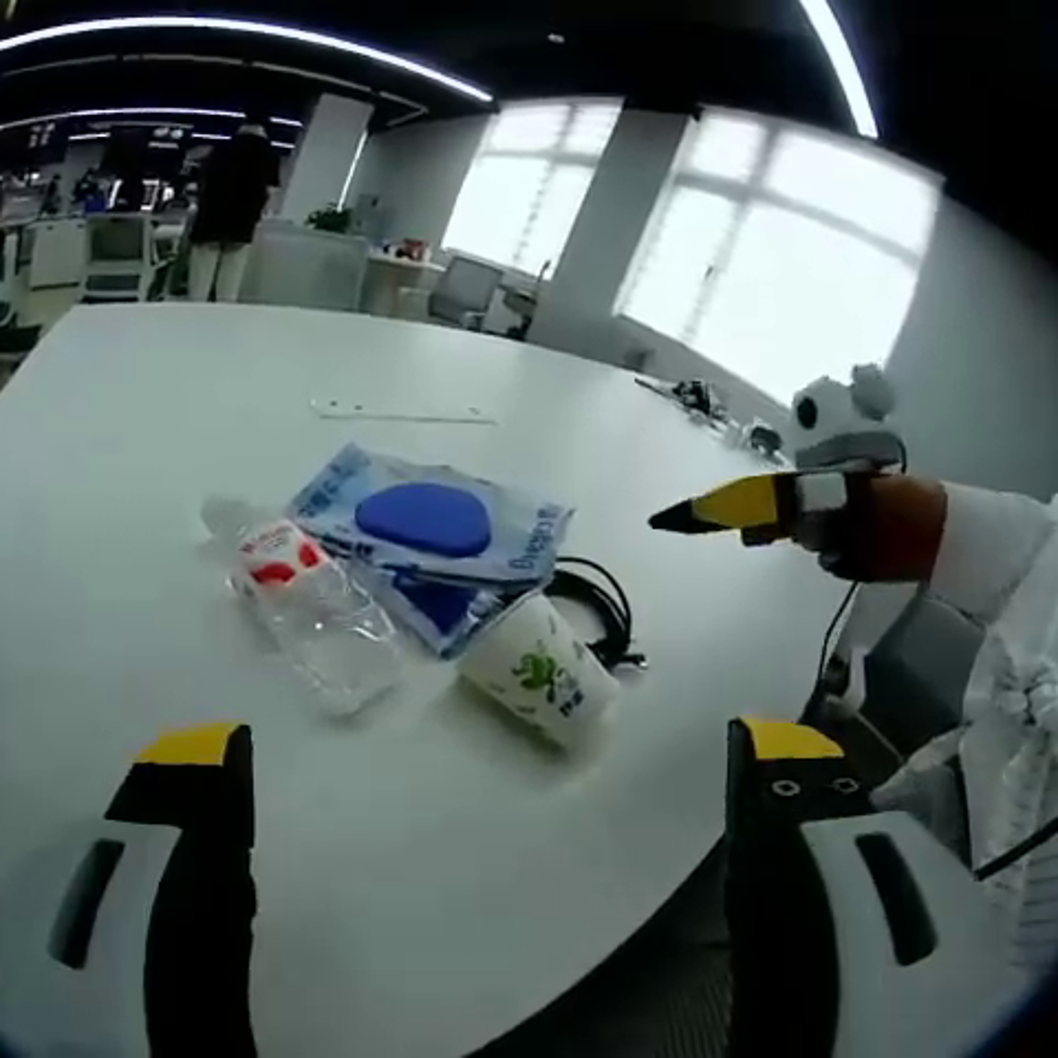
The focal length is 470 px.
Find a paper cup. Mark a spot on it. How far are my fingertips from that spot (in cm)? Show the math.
Where the fingertips would meet: at (480, 704), depth ≈ 12.4 cm
Paper cup: at (527, 660), depth ≈ 25.5 cm
Forward = object depth - fingertip depth = 25.5 - 12.4 = 13.1 cm
Right of the fingertips ≈ 2.4 cm
Down from the fingertips ≈ 2.6 cm
Total distance = √(forward² + right² + down²) = √(13.1² + 2.4² + 2.6²) = 13.6 cm
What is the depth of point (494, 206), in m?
3.529
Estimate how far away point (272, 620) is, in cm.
24.0
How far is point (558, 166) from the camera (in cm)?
294.5
